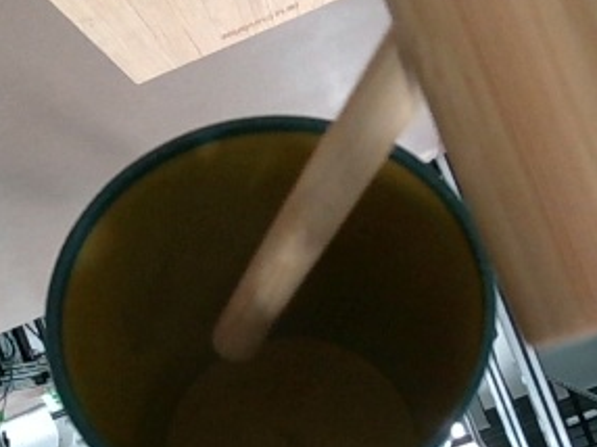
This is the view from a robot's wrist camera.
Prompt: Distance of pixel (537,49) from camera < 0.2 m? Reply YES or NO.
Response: YES

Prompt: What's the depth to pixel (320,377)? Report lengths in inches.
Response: 8.3 in

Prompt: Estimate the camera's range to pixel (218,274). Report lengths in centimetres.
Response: 18.7 cm

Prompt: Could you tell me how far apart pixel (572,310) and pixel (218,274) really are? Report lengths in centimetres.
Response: 10.9 cm

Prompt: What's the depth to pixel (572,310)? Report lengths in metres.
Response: 0.089 m

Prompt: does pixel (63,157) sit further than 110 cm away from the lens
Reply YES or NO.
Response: NO

